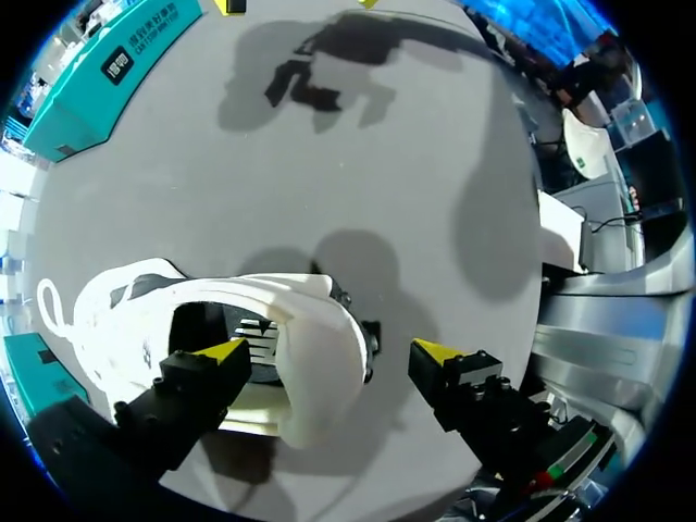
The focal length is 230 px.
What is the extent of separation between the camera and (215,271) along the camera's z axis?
0.175m

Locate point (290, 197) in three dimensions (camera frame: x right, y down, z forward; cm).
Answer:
(-4.2, -5.3, 18.5)

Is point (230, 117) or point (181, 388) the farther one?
point (230, 117)

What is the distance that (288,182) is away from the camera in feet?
0.610

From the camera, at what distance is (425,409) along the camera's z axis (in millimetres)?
179

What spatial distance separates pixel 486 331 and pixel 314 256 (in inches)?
7.21

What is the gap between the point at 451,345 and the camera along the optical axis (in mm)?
186

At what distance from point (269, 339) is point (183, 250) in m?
0.120

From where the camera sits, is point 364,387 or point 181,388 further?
point 364,387

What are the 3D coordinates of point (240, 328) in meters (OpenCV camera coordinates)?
(-0.065, 0.045, 0.136)

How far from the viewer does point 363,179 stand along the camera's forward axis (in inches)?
7.51

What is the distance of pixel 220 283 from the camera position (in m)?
0.098

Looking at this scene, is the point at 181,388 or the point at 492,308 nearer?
the point at 181,388

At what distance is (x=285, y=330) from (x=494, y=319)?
21.1 centimetres

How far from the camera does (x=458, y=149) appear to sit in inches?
7.95

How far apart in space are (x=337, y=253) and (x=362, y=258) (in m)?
0.020

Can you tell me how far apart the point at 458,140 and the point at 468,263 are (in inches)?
5.28

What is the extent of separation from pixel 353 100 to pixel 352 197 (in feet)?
0.370

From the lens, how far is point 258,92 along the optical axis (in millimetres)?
190

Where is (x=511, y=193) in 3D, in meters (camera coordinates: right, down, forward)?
(0.198, -0.078, 0.204)

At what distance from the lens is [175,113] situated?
18.2 cm
